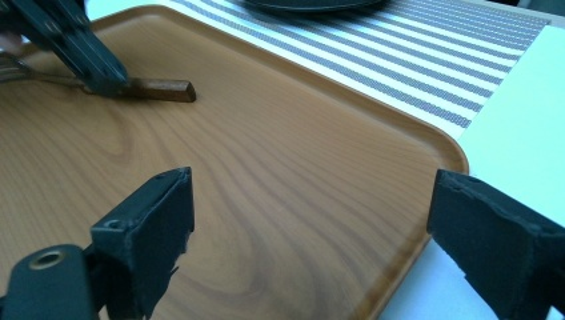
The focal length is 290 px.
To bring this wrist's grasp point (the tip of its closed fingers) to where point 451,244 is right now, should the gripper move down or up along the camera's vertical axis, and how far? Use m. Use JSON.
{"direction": "down", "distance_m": 0.017}

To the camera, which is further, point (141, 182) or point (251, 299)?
point (141, 182)

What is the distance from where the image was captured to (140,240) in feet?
0.203

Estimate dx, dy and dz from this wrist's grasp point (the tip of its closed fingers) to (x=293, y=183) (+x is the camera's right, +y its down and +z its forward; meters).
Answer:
(-0.002, 0.005, 0.055)

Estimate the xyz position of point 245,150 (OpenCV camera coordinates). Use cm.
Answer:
(-2.3, -0.7, 18.7)

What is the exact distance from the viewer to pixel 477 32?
28.7 cm

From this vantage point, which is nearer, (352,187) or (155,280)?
(155,280)

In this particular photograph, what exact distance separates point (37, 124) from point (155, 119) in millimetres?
90

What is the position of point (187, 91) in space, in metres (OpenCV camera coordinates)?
(-0.070, -0.052, 0.216)

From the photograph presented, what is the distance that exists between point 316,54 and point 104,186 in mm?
205

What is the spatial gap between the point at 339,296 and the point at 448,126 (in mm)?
143

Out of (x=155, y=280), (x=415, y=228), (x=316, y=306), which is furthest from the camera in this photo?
(x=415, y=228)

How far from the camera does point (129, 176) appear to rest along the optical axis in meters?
0.177

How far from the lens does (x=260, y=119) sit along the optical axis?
206 millimetres

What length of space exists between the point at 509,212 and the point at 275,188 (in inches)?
4.48

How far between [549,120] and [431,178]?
10.9 cm

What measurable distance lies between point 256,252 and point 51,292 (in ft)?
0.320

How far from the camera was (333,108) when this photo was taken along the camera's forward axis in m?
0.210

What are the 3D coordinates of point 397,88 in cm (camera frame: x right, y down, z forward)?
(9.3, -5.7, 23.0)

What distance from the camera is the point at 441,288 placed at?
128mm

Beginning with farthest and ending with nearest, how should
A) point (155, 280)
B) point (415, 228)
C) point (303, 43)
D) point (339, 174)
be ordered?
point (303, 43) > point (339, 174) > point (415, 228) > point (155, 280)

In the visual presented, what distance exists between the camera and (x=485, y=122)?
0.653 feet

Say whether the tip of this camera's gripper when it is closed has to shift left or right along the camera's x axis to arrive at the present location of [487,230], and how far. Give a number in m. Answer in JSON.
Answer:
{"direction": "right", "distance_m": 0.042}

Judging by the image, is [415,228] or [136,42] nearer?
[415,228]

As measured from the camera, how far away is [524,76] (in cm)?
23.2

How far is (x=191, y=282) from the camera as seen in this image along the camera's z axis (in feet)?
0.437

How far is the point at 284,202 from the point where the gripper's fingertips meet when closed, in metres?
0.050
